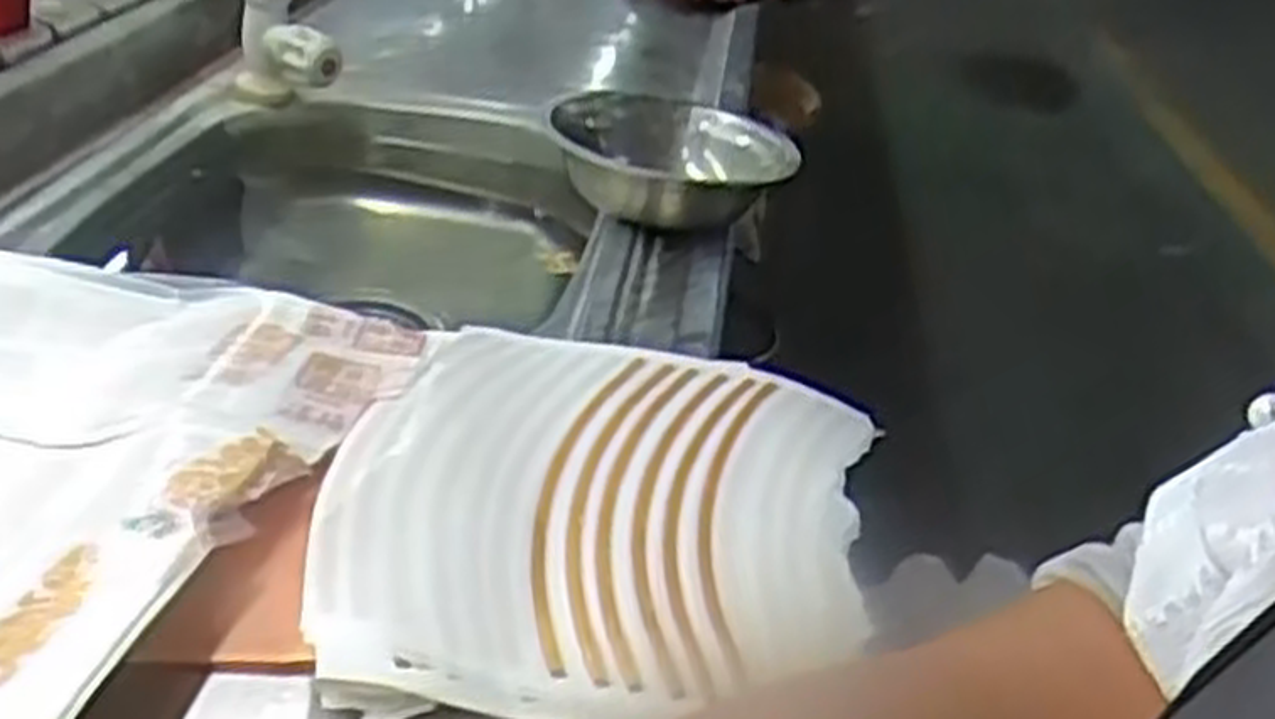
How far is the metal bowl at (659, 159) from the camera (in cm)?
88.1
